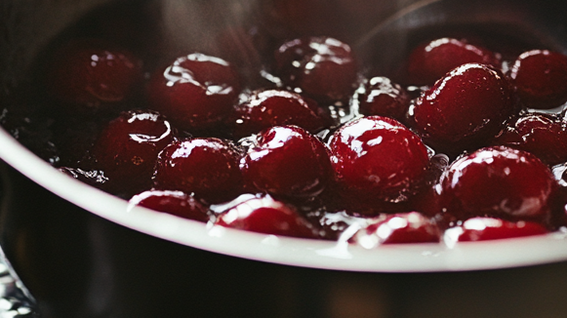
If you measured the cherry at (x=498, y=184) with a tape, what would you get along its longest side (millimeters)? It measures roughly 23 mm.
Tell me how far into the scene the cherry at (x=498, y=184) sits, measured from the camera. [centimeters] Around 35.3 cm.
